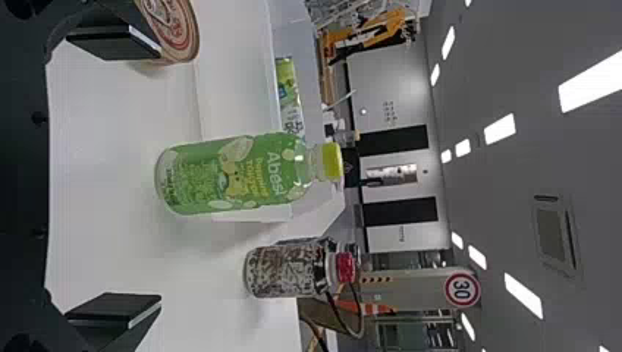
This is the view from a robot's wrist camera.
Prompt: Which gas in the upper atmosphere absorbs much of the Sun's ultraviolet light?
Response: Ozone absorbs much of the Sun's ultraviolet light.

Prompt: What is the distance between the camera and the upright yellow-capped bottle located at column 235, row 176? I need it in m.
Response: approximately 0.26m

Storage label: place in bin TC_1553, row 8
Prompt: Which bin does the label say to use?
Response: Bin TC_1553

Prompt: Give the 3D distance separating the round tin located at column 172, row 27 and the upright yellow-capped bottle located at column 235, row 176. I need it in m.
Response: approximately 0.14m

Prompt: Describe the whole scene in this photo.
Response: The photo is turned on its side and shows a white desk with a green bottle and a dark patterned bottle on it, with black gripper parts along the edge. Behind the desk is a large indoor room with a grey ceiling, white walls and some orange equipment.

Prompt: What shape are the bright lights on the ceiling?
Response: Long rectangles

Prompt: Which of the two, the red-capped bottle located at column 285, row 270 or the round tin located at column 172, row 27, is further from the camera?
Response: the red-capped bottle

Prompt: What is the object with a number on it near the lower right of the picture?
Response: It is a round sign with a red border that reads 30.

